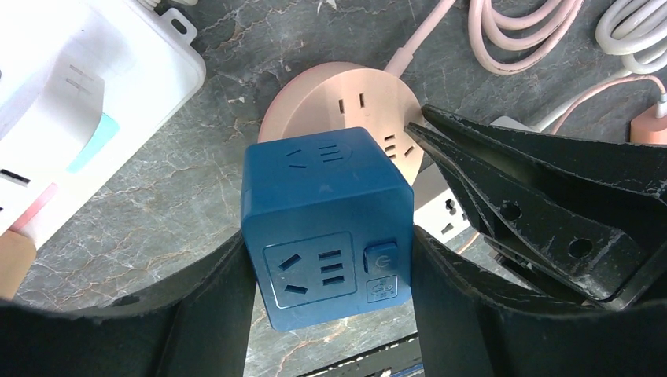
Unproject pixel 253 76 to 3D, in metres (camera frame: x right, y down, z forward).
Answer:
(-0.047, -0.063, 0.189)

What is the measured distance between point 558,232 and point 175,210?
0.204m

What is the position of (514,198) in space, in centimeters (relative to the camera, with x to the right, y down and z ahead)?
(7.5, 0.4, 14.5)

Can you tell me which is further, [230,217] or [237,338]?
[230,217]

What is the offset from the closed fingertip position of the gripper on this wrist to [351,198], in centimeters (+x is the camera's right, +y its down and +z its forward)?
(0.6, -1.6, -3.8)

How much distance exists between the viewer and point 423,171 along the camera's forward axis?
0.259 metres

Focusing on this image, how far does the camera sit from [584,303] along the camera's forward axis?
0.124 m

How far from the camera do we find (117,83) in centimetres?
14.3

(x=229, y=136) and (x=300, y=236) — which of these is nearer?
(x=300, y=236)

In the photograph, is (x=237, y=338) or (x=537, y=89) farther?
(x=537, y=89)

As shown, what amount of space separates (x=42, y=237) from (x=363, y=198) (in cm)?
16.4

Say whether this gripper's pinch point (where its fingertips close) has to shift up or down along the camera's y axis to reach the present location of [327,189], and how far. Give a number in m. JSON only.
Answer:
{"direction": "up", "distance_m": 0.019}

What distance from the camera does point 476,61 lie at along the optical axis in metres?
0.230

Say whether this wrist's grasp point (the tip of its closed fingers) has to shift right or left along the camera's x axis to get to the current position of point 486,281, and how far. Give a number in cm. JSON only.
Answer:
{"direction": "right", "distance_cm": 3.9}

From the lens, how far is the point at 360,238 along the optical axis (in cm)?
11.8

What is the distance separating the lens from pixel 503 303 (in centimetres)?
6.7

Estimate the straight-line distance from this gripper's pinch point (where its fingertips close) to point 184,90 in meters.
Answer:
0.093

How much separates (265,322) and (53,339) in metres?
0.268

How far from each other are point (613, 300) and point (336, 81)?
5.56 inches

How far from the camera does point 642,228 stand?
116 millimetres

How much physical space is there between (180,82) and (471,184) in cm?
14.2

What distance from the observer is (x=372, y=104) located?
184 mm

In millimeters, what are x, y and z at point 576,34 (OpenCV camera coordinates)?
(173, -113, 245)

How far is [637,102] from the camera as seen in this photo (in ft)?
1.000

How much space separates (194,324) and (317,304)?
0.198 ft

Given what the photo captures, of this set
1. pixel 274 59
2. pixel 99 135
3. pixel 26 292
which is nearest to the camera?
pixel 99 135

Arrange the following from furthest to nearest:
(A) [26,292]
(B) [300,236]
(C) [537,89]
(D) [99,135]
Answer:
(C) [537,89]
(A) [26,292]
(D) [99,135]
(B) [300,236]
